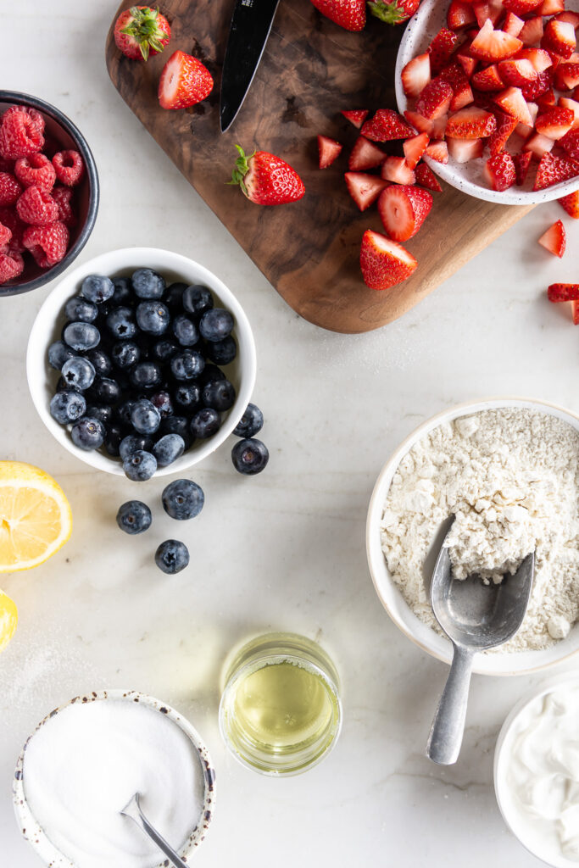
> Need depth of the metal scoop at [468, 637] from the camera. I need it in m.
0.449 m
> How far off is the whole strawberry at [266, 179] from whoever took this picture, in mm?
462 mm
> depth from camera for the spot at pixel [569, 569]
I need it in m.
0.459 m
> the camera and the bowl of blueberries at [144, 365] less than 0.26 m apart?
No
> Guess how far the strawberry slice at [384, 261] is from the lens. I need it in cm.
46.3 cm
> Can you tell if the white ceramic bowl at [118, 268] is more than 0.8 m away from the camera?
No
